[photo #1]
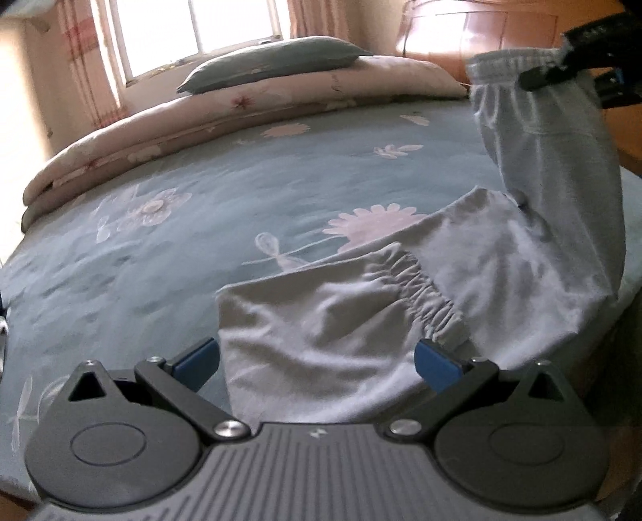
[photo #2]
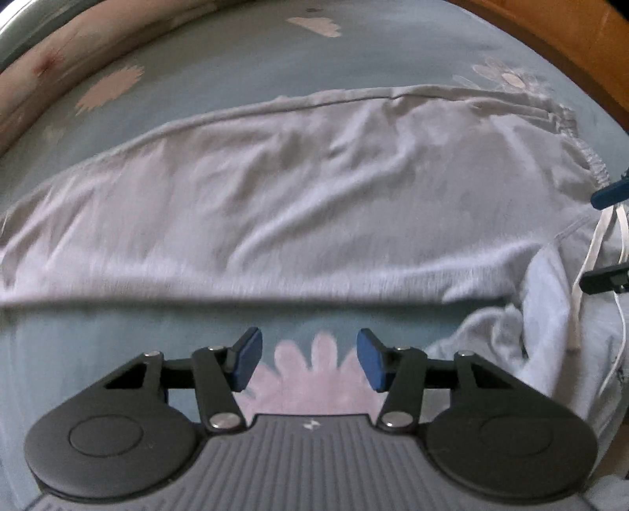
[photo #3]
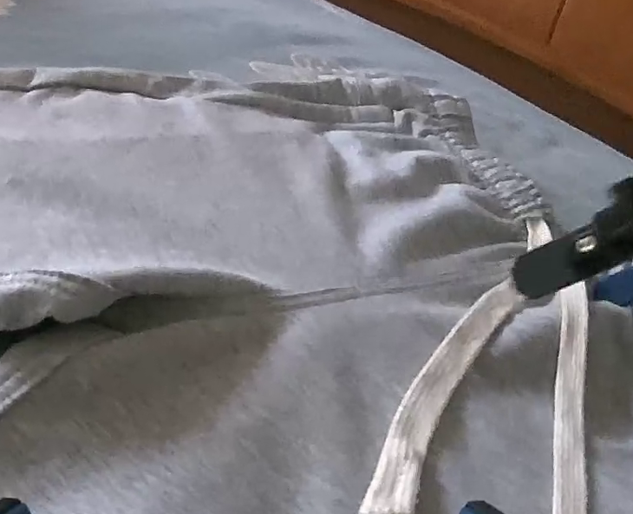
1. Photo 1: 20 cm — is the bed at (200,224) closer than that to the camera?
No.
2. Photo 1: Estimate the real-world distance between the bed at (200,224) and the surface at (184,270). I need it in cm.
11.5 cm.
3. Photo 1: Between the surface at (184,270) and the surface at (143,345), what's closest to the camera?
The surface at (143,345).
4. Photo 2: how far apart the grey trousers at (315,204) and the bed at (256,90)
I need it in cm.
18.8 cm.
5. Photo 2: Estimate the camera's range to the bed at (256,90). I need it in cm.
30.3 cm.
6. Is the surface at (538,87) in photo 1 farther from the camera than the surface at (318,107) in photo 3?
No.
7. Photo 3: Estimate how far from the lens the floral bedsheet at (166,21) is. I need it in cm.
57.9 cm.
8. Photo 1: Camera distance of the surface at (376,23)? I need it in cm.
169.2 cm.
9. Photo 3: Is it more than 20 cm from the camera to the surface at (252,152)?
Yes.
